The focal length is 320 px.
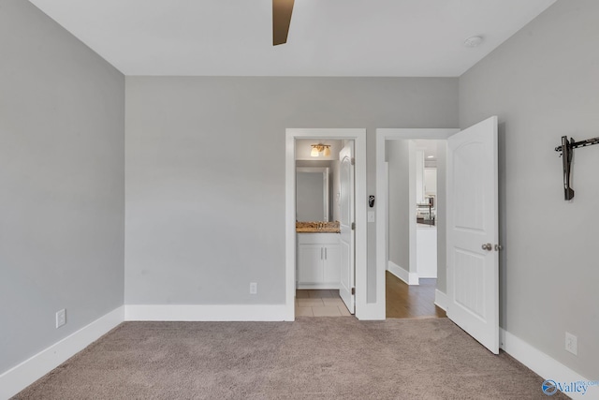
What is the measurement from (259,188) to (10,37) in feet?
7.04

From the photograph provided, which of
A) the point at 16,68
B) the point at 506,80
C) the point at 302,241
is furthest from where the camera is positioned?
the point at 302,241

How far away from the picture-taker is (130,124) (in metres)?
3.32

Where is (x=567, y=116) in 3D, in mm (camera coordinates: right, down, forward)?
(1741, -541, 2059)

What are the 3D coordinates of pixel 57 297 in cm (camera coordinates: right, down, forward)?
(-184, 74, 241)

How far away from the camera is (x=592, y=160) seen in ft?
6.19

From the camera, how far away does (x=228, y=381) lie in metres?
2.17

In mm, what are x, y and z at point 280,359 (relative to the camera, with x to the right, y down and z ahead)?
(-150, 1246, 2484)

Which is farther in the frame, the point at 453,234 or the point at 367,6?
the point at 453,234

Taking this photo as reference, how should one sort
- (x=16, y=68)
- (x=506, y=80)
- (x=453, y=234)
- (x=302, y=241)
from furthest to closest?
(x=302, y=241), (x=453, y=234), (x=506, y=80), (x=16, y=68)

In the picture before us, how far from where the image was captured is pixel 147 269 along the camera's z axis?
3.30m

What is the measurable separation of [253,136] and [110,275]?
1.96m

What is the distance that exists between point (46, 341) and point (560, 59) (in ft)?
13.4

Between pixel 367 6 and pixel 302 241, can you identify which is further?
pixel 302 241

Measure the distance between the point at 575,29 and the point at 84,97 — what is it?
3664 millimetres

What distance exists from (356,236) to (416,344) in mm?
1130

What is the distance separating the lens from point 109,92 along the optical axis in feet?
10.0

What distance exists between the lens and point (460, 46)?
272cm

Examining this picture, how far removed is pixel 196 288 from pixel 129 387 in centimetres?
125

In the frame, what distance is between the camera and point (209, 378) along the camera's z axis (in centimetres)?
221

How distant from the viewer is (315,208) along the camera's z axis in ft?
16.9

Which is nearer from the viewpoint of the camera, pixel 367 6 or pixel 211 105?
pixel 367 6

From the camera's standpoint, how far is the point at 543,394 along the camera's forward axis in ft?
6.63
